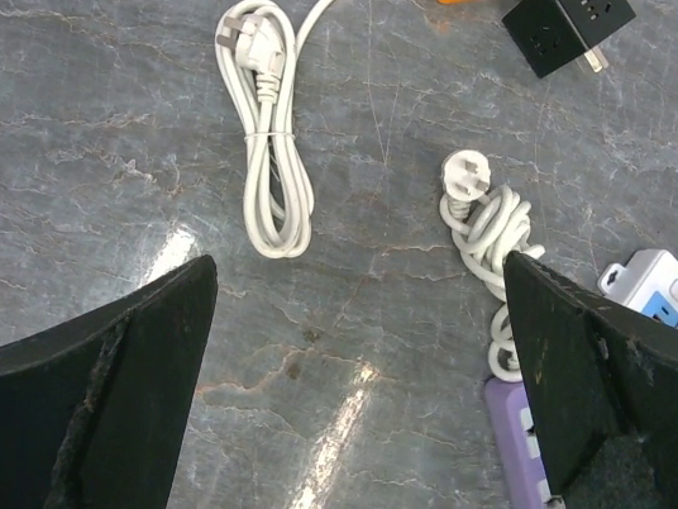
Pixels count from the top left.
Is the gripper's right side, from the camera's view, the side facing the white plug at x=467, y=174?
yes
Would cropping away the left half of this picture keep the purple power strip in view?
yes
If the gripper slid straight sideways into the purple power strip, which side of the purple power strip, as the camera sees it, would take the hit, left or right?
left
